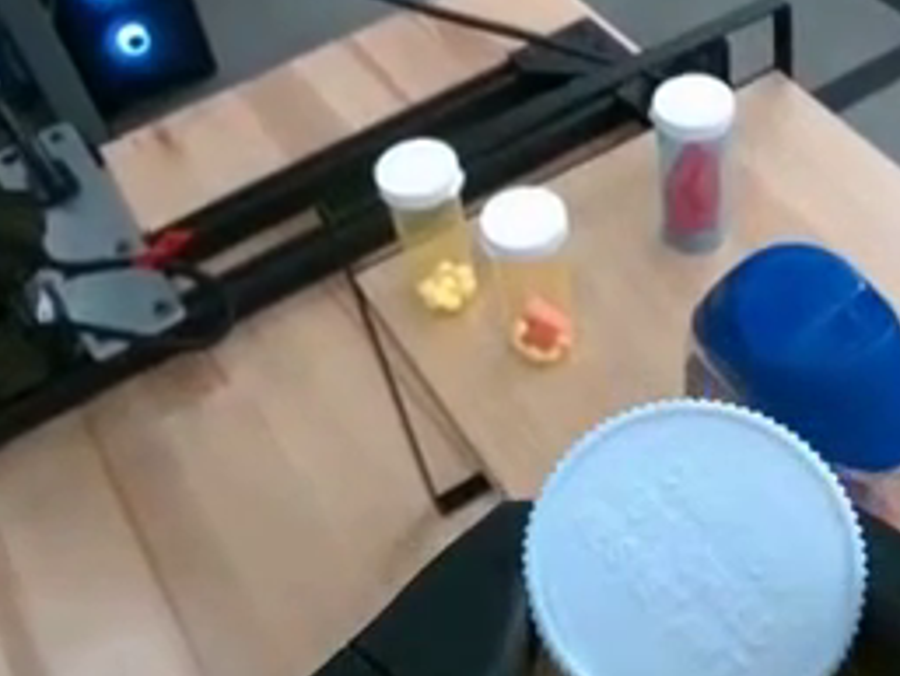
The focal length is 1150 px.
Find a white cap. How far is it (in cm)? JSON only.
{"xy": [695, 537], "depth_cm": 9.0}
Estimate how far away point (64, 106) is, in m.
1.573
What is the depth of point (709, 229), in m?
0.408
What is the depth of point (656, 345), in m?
0.390
